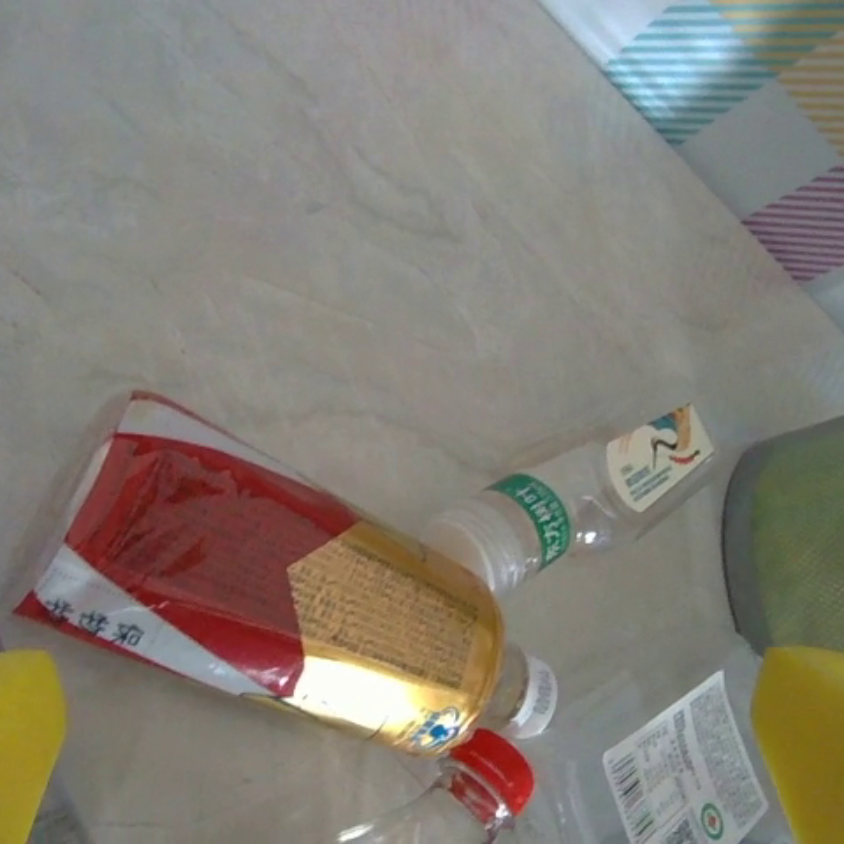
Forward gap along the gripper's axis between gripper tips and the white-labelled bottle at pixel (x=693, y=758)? 11.9 centimeters
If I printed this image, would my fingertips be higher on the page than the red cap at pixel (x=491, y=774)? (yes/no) Yes
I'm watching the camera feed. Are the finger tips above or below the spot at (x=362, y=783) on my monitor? Above
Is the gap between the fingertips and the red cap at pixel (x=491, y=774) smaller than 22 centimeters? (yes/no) Yes
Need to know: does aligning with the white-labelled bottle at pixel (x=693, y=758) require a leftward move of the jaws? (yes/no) No
